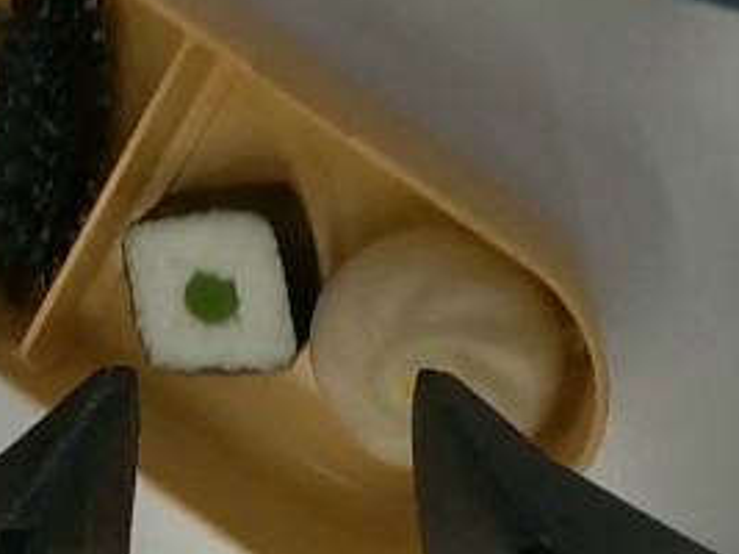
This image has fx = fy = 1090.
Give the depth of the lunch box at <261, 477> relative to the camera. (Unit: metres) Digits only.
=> 0.289
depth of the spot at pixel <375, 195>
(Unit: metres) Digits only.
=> 0.267
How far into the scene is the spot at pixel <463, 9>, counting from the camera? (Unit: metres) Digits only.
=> 0.253
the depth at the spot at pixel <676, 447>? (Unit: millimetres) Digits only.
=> 277
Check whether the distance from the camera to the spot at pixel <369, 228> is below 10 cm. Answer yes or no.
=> No
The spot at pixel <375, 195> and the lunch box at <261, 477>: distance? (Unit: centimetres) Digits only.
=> 8.2
